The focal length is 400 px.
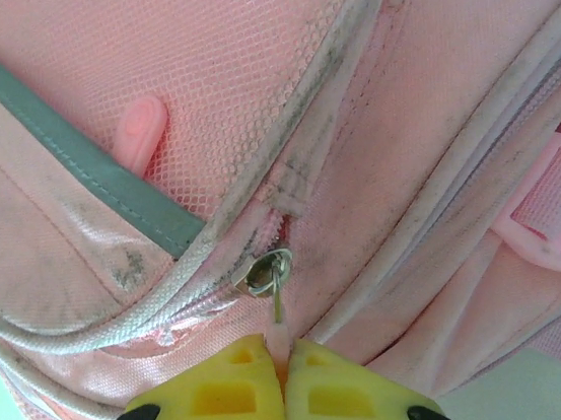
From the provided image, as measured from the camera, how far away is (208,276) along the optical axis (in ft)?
0.307

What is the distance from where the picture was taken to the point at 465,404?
0.565 ft

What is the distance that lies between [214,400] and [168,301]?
30 mm

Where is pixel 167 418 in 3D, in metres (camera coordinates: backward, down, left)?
(-0.059, 0.032, 0.017)

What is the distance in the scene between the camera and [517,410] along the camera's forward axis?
0.166 m

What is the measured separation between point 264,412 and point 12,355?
0.110 m

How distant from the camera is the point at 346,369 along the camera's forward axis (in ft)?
0.246

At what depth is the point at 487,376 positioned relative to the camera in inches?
6.67

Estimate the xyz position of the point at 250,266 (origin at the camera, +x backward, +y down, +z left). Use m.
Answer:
(-0.094, 0.013, 0.007)

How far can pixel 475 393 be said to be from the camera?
0.171 meters

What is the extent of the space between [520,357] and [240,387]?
0.150 metres

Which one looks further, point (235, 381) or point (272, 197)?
point (272, 197)

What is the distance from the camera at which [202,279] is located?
9.4 centimetres

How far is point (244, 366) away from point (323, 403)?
16mm

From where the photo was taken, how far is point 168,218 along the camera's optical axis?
0.098 m

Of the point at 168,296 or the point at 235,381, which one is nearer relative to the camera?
the point at 235,381

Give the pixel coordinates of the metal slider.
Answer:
(266, 272)

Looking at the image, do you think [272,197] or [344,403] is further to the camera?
[272,197]
